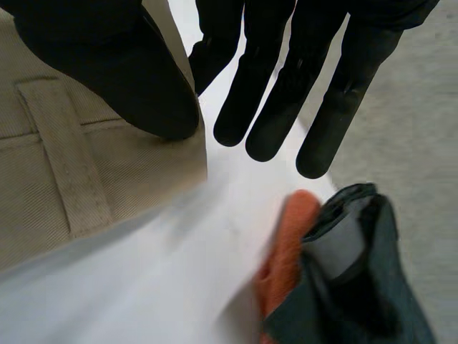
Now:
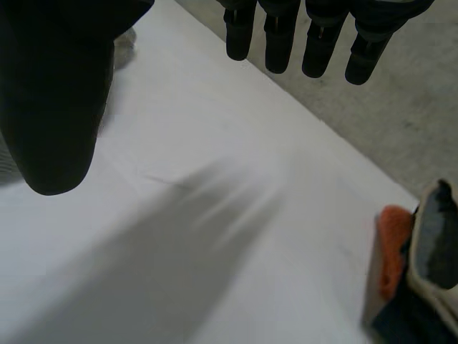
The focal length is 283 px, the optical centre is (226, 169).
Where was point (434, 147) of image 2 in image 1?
[371, 142]
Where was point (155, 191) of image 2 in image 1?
out of view
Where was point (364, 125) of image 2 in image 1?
[315, 96]
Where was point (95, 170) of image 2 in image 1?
out of view
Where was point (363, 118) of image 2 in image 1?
[316, 88]
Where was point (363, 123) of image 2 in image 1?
[314, 93]
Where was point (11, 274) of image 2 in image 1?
out of view
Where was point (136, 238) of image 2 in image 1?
out of view
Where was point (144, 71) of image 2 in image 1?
out of view
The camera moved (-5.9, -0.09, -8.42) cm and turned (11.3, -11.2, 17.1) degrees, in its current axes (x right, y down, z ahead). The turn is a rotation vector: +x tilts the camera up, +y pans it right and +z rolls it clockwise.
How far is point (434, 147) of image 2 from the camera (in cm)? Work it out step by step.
Match in image 1: (371, 142)
Lens distortion: small
Without the rotation = (371, 142) rotated by (-11.3, 11.2, -17.1) degrees = (438, 142)
Parallax in y = 142 − 147 = -5 px, too small to triangulate
Depth ≈ 57.5 cm
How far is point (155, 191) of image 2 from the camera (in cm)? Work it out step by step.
Match in image 1: out of view, so can't triangulate
Depth ≈ 24.7 cm
